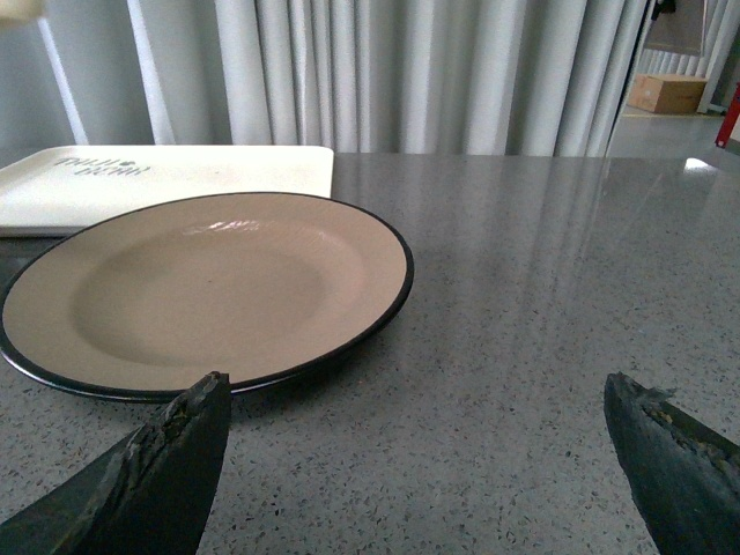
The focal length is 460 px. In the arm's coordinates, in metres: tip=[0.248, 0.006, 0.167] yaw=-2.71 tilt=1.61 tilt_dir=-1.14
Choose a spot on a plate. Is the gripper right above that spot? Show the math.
Plate: pixel (208, 283)
Spot straight below the gripper: below the picture
Error right in the picture ≈ -0.120 m
Error up in the picture ≈ 0.197 m
Picture right, in the arm's axes = (cos(yaw), sin(yaw)) = (cos(-2.71), sin(-2.71)) = (-0.908, -0.418)
Picture up, in the arm's axes = (-sin(yaw), cos(yaw)) = (0.418, -0.908)
Move = error right · picture right + error up · picture up = -0.120 · (-0.908, -0.418) + 0.197 · (0.418, -0.908) = (0.191, -0.129) m
New position = tip + move = (0.248, 0.006) + (0.191, -0.129) = (0.439, -0.123) m
Distance to move = √(0.191² + (-0.129)²) = 0.230 m
Lined up (within 0.02 m)? 0.230 ≥ 0.02, so no
